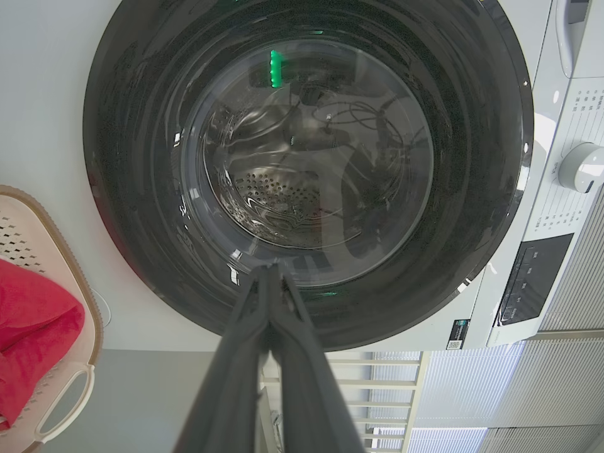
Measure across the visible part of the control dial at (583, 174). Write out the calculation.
Actual size ≈ 5.1 cm
Edge pixels: (578, 191), (594, 144)
Apparent size = sqrt((594 - 578)^2 + (191 - 144)^2) = 50 px
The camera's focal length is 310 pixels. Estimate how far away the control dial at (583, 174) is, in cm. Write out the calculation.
Depth = focal length * actual size / apparent size = 310 * 5.1 / 50 = 31.6 cm
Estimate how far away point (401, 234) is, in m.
0.367
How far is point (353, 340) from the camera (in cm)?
39.8
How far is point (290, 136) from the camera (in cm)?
35.3
